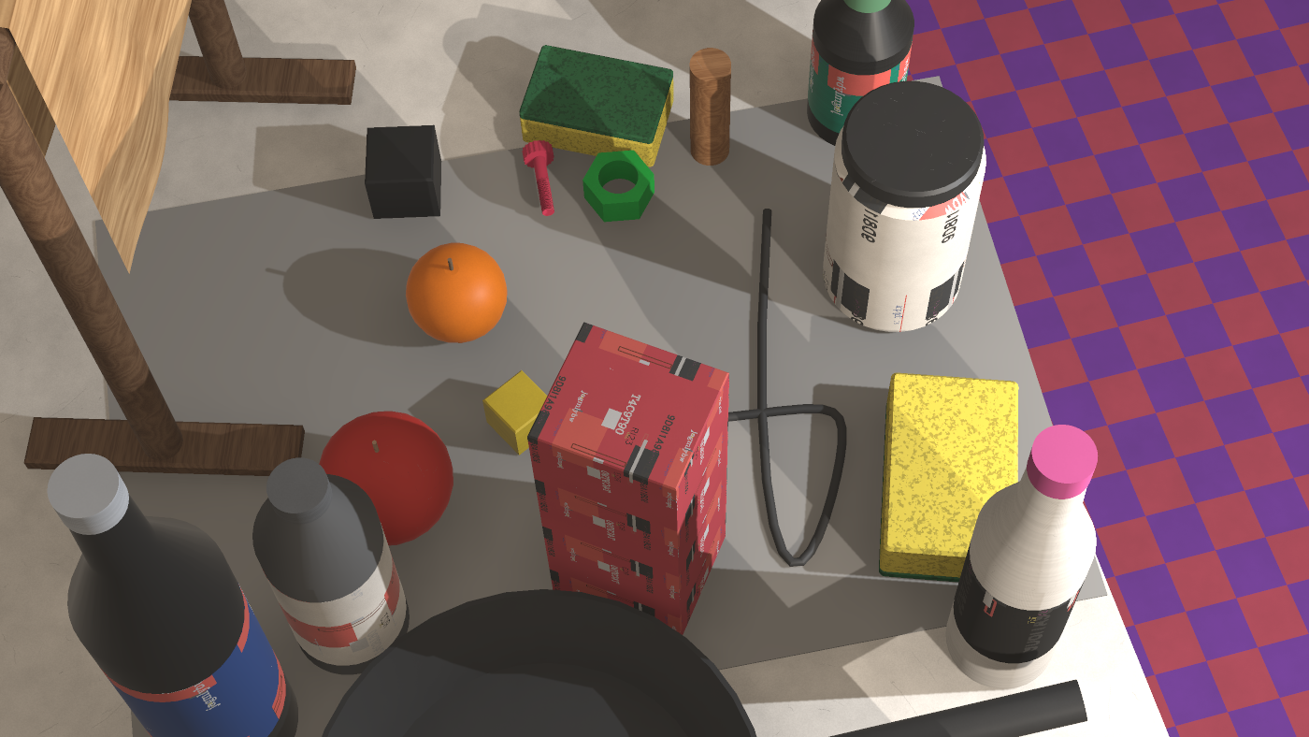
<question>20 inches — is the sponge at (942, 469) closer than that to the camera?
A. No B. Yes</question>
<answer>A.</answer>
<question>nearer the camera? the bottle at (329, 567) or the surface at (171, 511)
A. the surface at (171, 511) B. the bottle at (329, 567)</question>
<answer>B.</answer>
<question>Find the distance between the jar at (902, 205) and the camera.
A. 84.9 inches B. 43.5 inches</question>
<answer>B.</answer>
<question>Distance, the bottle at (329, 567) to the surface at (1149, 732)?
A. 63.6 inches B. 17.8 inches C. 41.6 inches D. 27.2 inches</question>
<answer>B.</answer>
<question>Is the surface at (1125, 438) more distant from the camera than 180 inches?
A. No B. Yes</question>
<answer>A.</answer>
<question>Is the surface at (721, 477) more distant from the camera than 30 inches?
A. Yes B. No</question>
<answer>A.</answer>
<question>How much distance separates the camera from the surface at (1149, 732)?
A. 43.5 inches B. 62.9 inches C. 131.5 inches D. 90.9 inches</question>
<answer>A.</answer>
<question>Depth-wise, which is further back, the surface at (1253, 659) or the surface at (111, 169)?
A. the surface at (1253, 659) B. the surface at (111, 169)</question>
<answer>A.</answer>
